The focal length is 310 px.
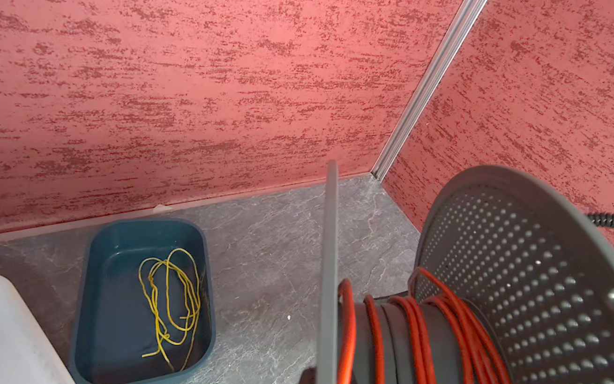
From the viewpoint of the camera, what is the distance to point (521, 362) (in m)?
0.094

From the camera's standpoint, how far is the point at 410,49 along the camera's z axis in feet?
2.364

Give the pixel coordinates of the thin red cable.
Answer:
(427,364)

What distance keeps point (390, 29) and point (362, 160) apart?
0.365 meters

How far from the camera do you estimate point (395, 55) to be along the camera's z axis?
0.706 m

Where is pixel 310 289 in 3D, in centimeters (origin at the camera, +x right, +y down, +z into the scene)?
(0.7, 18.0, 61.9)

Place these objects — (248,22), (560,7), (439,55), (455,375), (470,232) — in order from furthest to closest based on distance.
(439,55)
(560,7)
(248,22)
(470,232)
(455,375)

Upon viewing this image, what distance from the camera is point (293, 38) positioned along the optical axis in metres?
0.549

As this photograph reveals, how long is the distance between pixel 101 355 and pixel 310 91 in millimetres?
534

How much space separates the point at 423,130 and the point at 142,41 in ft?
2.265

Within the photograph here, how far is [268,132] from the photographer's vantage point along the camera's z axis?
67.0 cm

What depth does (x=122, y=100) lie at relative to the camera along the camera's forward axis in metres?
0.485

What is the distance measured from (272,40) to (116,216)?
0.414 meters

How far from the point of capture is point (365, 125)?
82.8 cm

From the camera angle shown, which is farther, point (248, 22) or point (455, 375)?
point (248, 22)

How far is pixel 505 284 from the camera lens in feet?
0.338

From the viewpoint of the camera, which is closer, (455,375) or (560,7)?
(455,375)

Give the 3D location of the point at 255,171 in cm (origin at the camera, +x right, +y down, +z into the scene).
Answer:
(-11.6, -4.2, 73.5)
